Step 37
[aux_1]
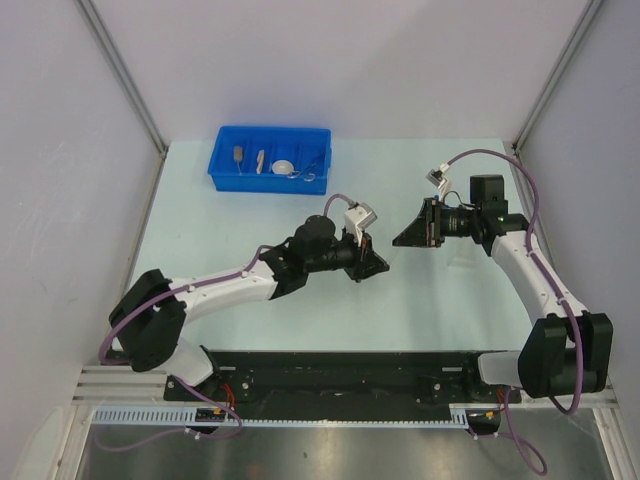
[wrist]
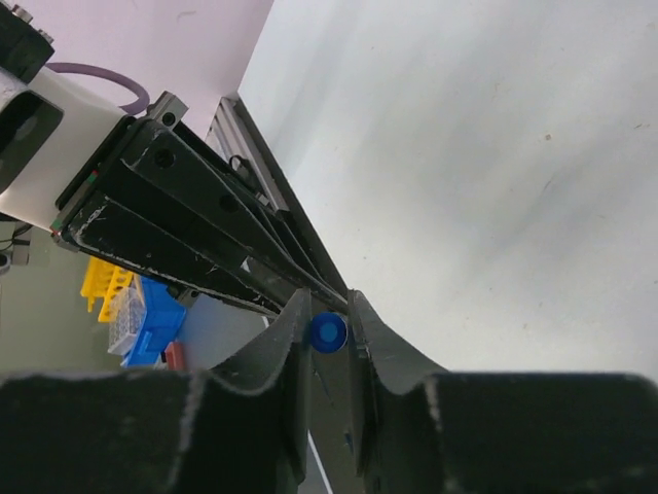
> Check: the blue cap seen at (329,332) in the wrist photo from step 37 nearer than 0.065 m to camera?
No
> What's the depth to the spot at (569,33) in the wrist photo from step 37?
0.299 m
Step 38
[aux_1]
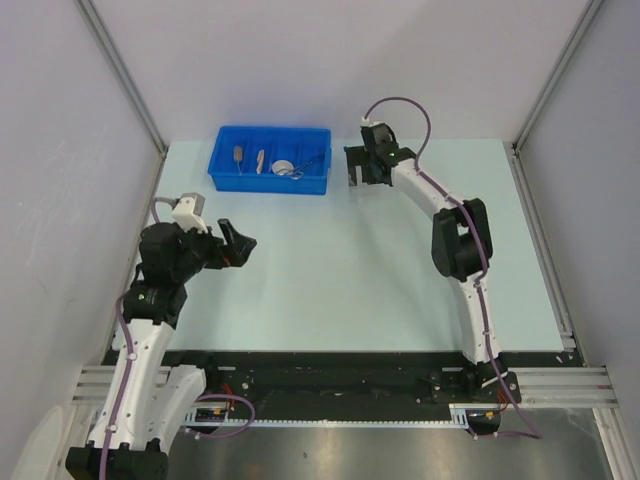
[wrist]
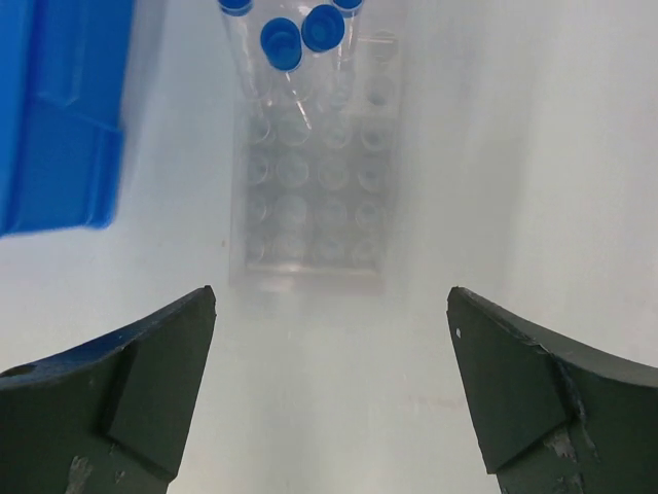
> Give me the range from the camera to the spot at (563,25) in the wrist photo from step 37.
0.302 m
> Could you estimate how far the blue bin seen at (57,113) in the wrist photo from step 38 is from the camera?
0.156 m
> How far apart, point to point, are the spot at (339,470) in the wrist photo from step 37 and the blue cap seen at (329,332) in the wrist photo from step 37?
0.389 m
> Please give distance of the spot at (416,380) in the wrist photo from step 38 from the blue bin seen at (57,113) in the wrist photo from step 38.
0.217 m
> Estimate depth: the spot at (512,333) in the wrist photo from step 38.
0.096 m
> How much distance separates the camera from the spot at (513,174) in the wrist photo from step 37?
0.322 m
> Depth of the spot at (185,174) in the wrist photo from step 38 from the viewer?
0.223 m
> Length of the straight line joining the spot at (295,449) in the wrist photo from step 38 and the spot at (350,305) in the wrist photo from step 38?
0.094 m
